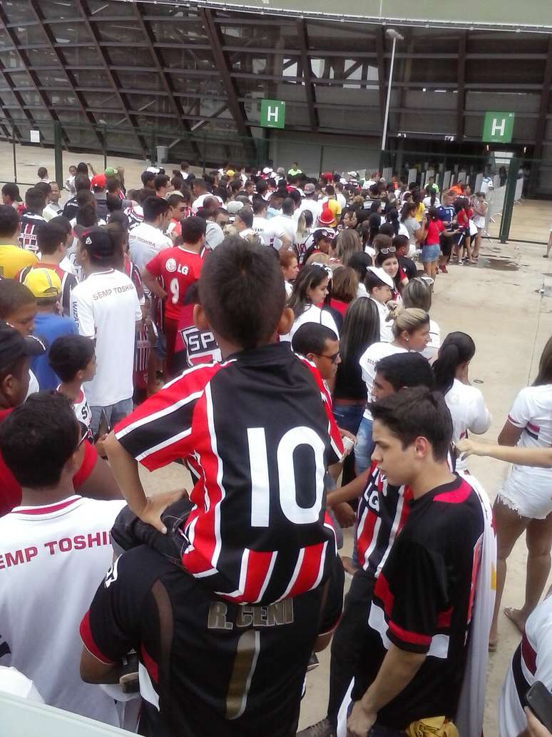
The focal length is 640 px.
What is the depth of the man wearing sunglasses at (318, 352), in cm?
378.9
